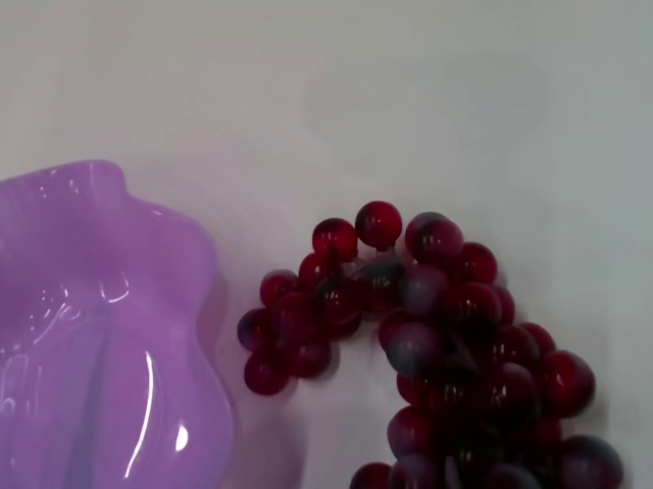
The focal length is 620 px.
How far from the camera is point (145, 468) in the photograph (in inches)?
10.59

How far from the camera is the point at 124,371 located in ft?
0.966

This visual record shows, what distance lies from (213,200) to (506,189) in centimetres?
14.7

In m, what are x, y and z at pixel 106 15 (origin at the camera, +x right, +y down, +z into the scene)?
(-0.156, -0.158, 0.428)

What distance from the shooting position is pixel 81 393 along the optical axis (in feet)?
0.984

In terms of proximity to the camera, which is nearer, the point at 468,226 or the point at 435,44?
the point at 468,226

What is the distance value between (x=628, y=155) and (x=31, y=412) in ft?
0.966

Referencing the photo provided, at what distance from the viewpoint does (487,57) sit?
285mm

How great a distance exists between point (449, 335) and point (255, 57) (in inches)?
8.53

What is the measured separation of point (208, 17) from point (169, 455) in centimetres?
25.7

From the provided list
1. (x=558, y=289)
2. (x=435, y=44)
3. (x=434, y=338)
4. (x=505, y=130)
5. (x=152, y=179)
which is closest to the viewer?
(x=434, y=338)

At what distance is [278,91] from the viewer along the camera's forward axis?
0.331m

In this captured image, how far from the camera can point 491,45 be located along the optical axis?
0.286 meters

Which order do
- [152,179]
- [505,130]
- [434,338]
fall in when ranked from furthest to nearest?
[152,179] → [505,130] → [434,338]

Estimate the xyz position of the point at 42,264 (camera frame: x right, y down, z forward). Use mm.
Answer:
(-147, 9, 314)

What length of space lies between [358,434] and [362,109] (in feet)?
0.505

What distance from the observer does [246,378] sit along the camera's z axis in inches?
9.79

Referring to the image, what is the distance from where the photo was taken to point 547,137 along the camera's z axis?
0.256 m

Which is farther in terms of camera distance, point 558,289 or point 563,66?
point 563,66

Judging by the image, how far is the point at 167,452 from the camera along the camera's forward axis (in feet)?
0.877

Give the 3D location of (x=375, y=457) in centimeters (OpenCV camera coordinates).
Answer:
(1.6, 7.9, 23.0)

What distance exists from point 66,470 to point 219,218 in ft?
0.445

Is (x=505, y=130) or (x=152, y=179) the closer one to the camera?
(x=505, y=130)
